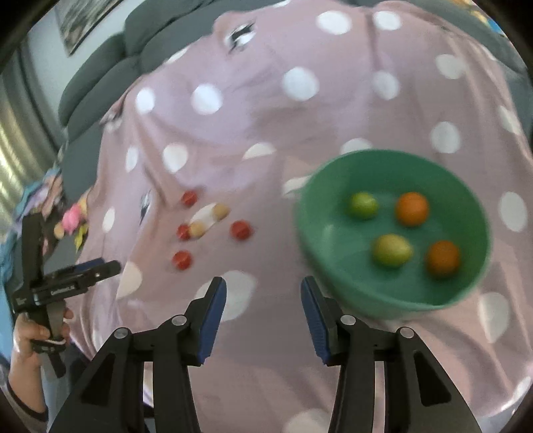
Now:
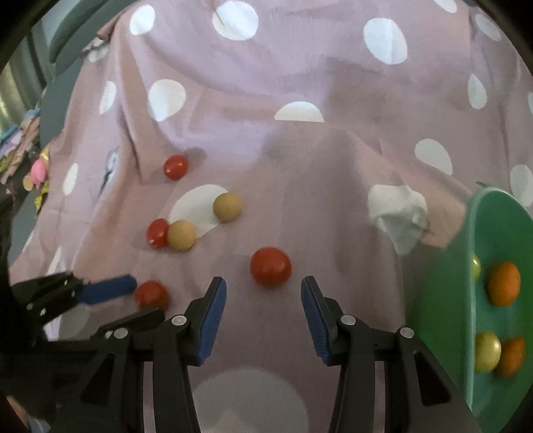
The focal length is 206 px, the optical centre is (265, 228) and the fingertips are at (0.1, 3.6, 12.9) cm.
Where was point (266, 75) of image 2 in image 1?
[233, 131]
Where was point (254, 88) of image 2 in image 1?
[227, 141]
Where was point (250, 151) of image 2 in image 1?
[231, 182]
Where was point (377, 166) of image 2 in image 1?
[296, 171]
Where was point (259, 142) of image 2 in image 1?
[235, 175]
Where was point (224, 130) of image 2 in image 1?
[214, 172]
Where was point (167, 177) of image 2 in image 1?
[184, 205]
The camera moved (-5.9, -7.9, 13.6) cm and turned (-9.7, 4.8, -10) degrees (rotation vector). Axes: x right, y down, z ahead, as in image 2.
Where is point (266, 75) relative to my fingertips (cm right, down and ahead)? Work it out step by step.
Same point in image 1: (233, 131)
Lens distortion: too large to triangulate
Estimated depth ≈ 22.0 cm
Right of the camera ≈ 0.1 cm
Down from the camera ≈ -20.5 cm
Offset = (right, down, depth) − fingertips = (0.1, -20.5, 22.0) − (0.1, 3.6, 12.9) = (0.0, -24.1, 9.1) cm
Between the fingers? no
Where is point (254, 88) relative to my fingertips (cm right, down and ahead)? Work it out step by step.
Same point in image 1: (227, 141)
Lens distortion: large, but it has little effect on this depth
Without the rotation = (227, 141) rotated by (9.7, -4.8, 10) degrees = (225, 87)
Parallax in x = 225 − 254 = -29 px
Pixels from centre = 225 − 265 = -40 px
Depth = (focal length × move right − pixels from centre × move ahead) ÷ parallax = (206 × (-5.9) − (-40) × 13.6) ÷ (-29) = (-1215.4 − (-544)) ÷ (-29) = -671.4 ÷ (-29) = 23.2 cm
Right of the camera ≈ -1.6 cm
Down from the camera ≈ -18.9 cm
Offset = (right, down, depth) − fingertips = (-1.6, -18.9, 23.2) − (0.1, 3.6, 12.9) = (-1.7, -22.5, 10.3) cm
Between the fingers? no
